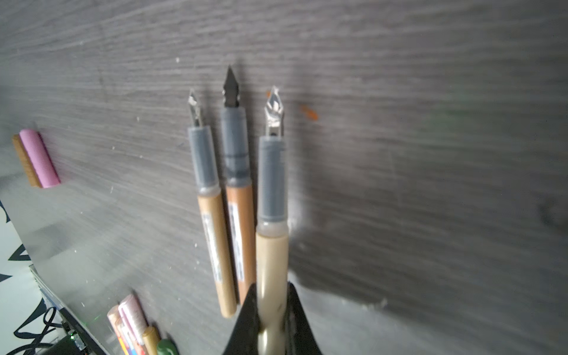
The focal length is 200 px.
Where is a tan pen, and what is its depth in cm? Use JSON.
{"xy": [210, 198], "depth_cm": 9.8}
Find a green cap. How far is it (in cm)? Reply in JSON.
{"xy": [164, 343], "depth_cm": 20.8}
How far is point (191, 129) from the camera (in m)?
0.09
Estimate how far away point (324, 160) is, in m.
0.07
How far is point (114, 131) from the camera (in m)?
0.14
